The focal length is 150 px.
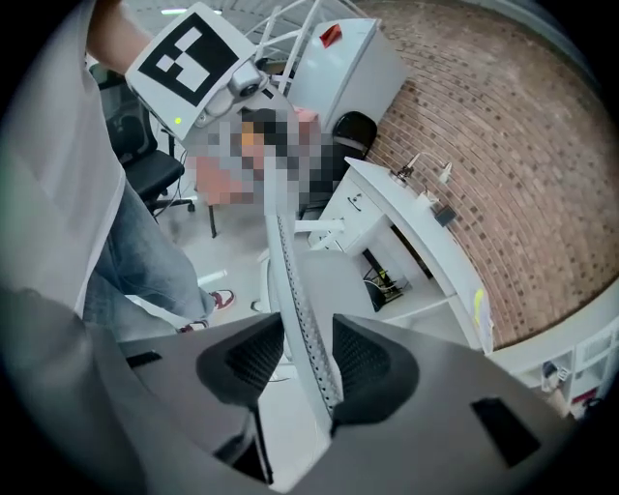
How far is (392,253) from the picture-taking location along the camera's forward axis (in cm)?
111.7

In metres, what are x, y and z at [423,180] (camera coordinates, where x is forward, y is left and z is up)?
(0.869, -0.834, 0.465)

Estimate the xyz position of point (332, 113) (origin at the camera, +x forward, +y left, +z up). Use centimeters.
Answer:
(68.6, -13.1, 76.3)

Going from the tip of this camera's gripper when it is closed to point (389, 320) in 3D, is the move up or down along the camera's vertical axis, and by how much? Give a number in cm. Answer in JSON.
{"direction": "down", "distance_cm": 41.5}

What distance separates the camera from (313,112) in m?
0.71

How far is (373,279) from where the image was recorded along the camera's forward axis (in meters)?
1.24

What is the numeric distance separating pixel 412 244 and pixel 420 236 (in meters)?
0.06

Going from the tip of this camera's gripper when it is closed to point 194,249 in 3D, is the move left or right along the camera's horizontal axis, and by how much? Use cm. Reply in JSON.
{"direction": "left", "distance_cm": 78.7}

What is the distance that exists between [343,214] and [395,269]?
0.73m

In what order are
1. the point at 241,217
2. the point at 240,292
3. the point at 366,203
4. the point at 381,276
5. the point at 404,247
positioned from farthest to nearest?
the point at 381,276 > the point at 241,217 > the point at 404,247 > the point at 240,292 > the point at 366,203

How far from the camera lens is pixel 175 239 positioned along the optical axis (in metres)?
0.83

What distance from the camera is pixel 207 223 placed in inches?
39.41

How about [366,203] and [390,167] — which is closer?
[366,203]

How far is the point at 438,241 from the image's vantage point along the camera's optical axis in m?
0.59

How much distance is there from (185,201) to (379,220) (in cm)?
140.5

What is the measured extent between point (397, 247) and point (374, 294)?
439 millimetres

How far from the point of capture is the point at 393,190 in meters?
0.71

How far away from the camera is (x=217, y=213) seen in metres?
1.09

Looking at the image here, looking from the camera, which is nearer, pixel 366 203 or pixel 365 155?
pixel 366 203

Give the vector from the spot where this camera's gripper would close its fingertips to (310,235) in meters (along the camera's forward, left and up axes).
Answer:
(1.115, -0.016, 0.120)

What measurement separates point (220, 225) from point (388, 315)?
4.513ft

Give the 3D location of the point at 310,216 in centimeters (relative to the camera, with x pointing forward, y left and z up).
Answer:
(146.7, -1.1, 27.8)

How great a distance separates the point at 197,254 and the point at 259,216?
1.946 ft

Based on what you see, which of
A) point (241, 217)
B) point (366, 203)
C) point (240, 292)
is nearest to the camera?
point (366, 203)

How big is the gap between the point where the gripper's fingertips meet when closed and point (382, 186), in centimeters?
78.5

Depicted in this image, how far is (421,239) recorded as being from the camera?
1.739 feet

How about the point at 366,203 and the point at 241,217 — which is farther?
the point at 241,217
